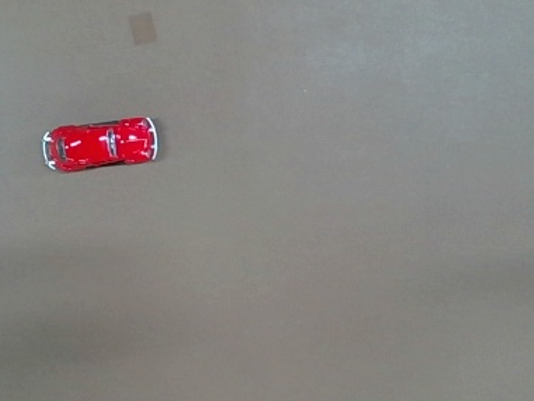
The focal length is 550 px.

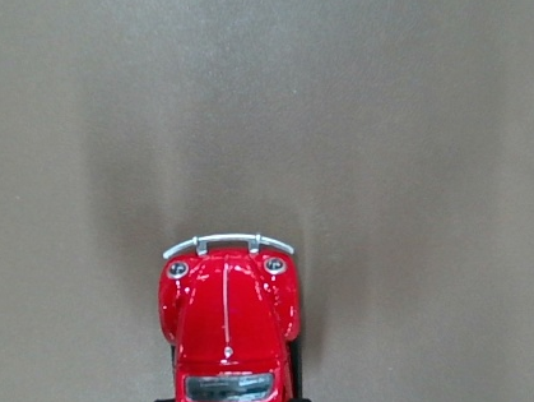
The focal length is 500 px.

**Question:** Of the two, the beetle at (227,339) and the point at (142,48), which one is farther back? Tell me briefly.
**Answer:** The point at (142,48) sits farther back.

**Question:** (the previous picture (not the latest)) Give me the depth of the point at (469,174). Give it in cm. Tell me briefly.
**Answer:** Maybe 59.7 cm.

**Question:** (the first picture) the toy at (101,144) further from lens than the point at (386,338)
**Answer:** No.

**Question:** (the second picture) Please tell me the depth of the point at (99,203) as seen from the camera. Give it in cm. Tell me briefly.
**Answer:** The depth is 16.5 cm.

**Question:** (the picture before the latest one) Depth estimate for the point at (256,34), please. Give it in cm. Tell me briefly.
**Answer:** I'd estimate 55.2 cm.

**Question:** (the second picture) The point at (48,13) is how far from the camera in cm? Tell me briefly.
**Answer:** Looks like 15.9 cm.

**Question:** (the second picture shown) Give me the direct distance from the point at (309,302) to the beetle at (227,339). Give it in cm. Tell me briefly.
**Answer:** They're about 4.1 cm apart.

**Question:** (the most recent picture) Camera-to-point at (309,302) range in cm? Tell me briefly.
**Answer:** Around 16.7 cm.

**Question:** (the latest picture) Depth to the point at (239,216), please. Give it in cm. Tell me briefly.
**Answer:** It's about 16.5 cm away.

